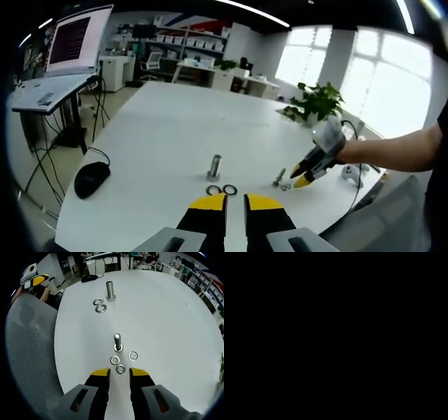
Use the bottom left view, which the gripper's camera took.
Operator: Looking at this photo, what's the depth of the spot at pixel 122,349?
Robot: Approx. 15.6 cm
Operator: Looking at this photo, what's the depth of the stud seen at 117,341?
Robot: Approx. 11.4 cm
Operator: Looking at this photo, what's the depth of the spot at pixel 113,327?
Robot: Approx. 18.1 cm
